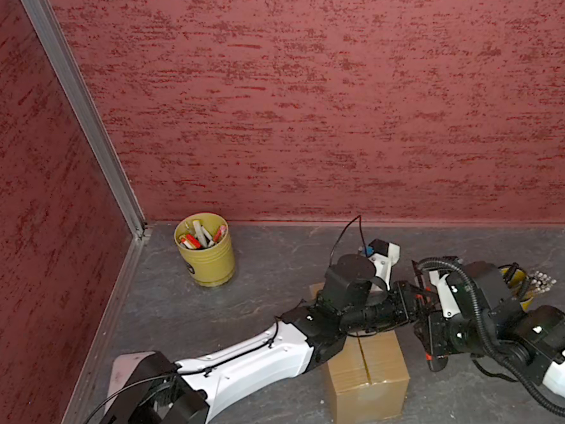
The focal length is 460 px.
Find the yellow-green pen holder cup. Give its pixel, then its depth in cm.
(211, 262), 100.2 cm
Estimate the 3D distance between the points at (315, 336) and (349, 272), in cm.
9.9
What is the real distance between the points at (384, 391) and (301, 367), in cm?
22.5
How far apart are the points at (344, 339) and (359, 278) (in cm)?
9.4
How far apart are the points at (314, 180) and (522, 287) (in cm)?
67.7
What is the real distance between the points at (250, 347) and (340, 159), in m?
0.654
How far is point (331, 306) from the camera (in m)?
0.651
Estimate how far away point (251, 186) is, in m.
1.162
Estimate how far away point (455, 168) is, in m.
1.117
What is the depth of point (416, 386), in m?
0.951
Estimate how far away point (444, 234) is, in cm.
122.8
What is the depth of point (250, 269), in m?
1.142
